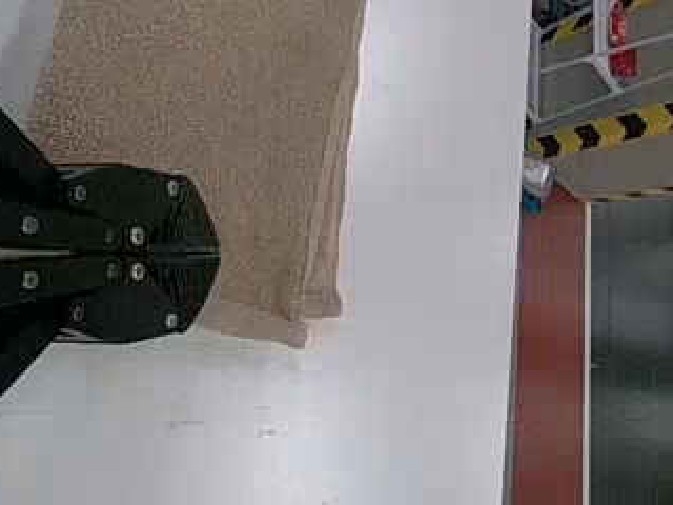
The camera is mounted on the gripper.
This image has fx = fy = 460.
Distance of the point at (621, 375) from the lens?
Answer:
Around 312.1 centimetres
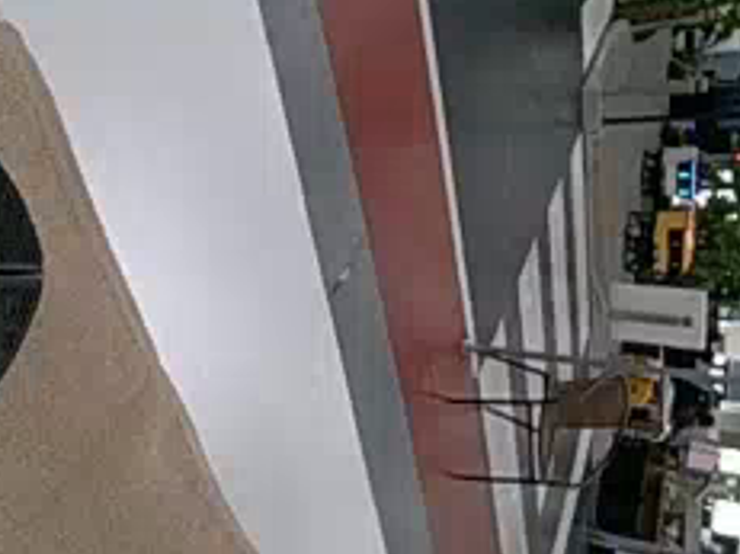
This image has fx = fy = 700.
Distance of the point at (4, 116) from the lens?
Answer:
Around 26.7 centimetres
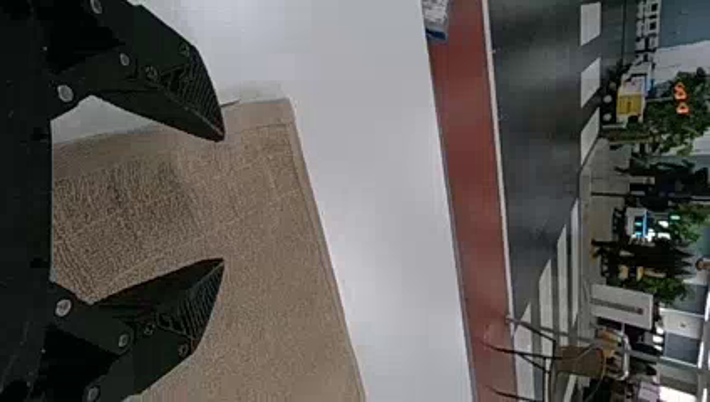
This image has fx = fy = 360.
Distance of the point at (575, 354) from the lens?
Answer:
Around 313.2 centimetres
